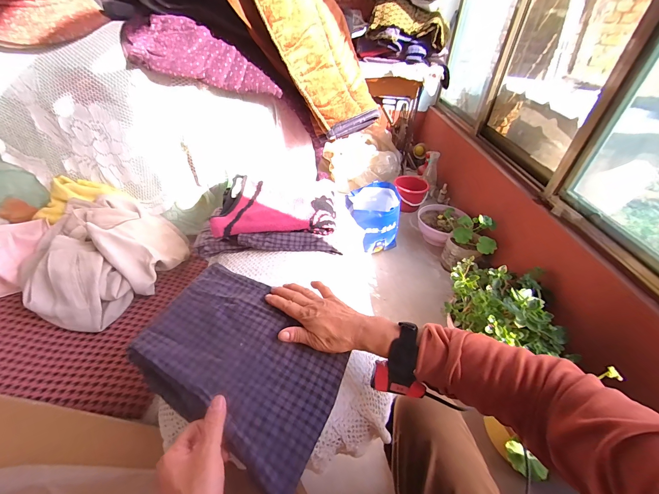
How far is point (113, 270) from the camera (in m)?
0.611
